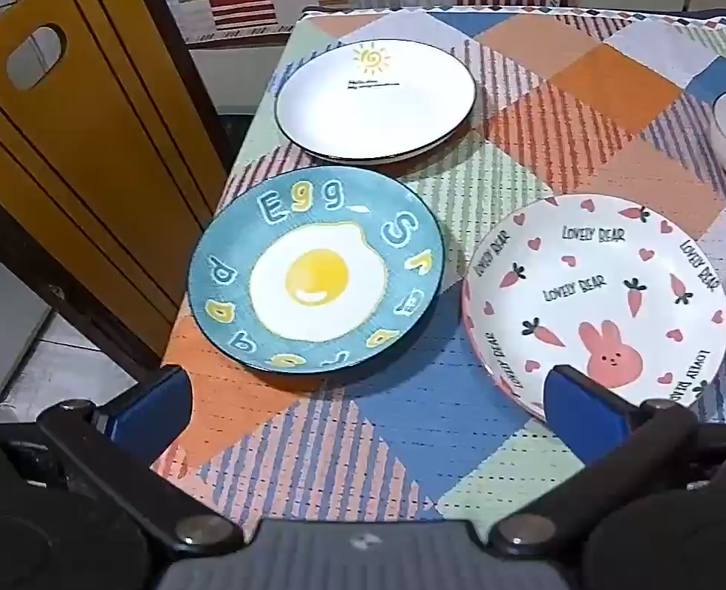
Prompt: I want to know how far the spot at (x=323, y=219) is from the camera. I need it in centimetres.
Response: 47.2 centimetres

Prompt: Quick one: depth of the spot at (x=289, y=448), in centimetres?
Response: 36.9 centimetres

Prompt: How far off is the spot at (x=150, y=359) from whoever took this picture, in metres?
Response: 0.681 metres

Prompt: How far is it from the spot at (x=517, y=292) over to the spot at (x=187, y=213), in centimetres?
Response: 52.7 centimetres

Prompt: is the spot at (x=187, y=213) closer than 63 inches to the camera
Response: yes

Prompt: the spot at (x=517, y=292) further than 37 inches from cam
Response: no

